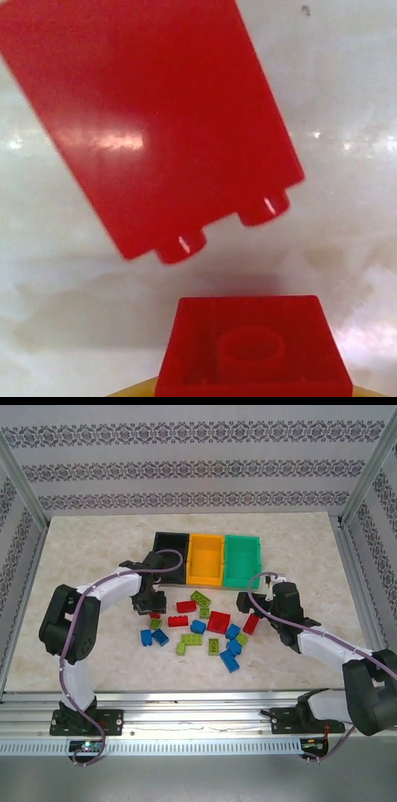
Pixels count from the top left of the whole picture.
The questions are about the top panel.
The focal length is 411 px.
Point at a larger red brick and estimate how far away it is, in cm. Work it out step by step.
Position in the image: (143, 125)
Edges: (56, 147), (256, 55)
Apparent size = sqrt((256 - 56)**2 + (147 - 55)**2) = 220 px
Real size ~ 3.1 cm
Depth = focal length * real size / apparent size = 411 * 3.1 / 220 = 5.8 cm
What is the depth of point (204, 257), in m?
0.099
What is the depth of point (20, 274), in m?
0.097
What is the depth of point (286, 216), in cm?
9.7
